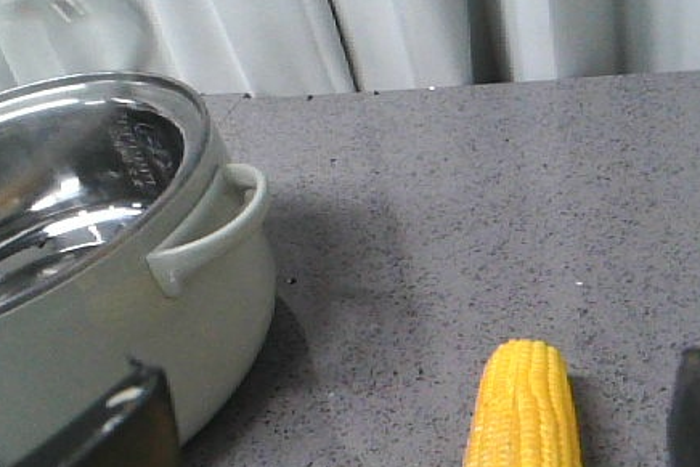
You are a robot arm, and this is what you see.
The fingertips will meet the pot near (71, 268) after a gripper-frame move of 13.7 cm left, 6.8 cm down and 19.6 cm forward.
